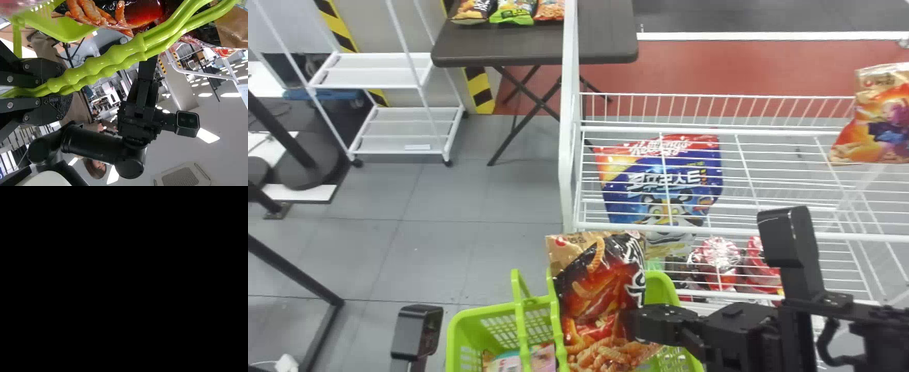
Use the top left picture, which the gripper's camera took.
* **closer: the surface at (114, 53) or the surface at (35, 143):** The surface at (114, 53).
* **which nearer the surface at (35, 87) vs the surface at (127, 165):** The surface at (35, 87).
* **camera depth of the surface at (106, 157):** 367 millimeters.
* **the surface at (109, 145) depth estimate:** 377 millimeters.
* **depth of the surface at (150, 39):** 123 millimeters.
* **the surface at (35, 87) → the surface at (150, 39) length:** 123 millimeters.
